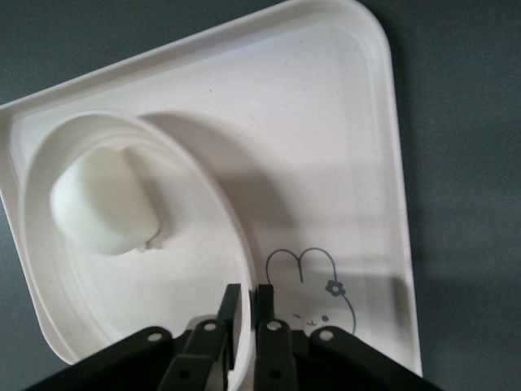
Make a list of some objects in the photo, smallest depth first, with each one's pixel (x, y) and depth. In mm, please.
- white rectangular tray: [290, 106]; 164 mm
- white rounded object: [98, 203]; 172 mm
- white rounded object: [89, 302]; 235 mm

